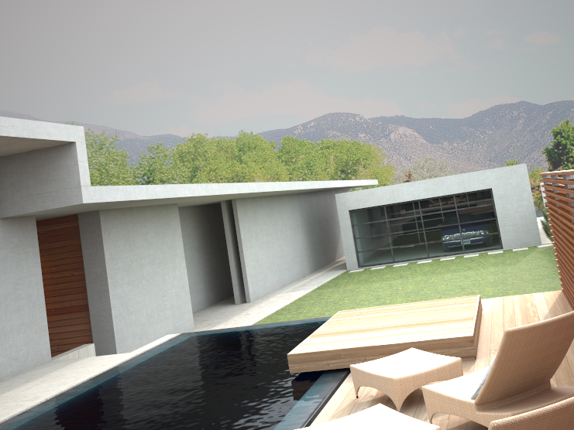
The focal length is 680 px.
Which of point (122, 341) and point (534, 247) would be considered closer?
point (122, 341)

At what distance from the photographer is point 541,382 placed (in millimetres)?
5036

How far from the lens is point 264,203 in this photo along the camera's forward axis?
73.0 ft

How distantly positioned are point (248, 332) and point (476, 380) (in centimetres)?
608

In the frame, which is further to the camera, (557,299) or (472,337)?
(557,299)

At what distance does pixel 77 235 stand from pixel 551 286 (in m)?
9.69

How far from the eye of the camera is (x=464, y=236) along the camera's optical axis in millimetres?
24029

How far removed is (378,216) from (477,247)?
3605mm

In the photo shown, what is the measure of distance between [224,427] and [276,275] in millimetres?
16077

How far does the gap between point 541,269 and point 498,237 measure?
6.64 metres

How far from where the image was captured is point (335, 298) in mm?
17940

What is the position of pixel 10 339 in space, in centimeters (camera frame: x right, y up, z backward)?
(-411, -184, -1062)

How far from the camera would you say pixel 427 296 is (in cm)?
1577

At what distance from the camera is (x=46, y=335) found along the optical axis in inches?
450

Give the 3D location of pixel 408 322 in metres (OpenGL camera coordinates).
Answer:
(1.45, -1.27, -8.33)

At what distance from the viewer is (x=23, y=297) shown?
1099 cm

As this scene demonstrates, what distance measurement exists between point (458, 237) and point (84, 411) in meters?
18.3

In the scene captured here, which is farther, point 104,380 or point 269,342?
point 269,342

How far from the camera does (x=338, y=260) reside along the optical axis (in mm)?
30012

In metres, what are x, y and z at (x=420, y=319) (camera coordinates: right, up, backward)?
(1.61, -1.25, -8.45)

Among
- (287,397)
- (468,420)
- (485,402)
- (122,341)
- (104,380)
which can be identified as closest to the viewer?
(485,402)

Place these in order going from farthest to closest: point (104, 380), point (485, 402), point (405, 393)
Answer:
1. point (104, 380)
2. point (405, 393)
3. point (485, 402)

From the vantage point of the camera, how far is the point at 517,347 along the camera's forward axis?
4.54 meters
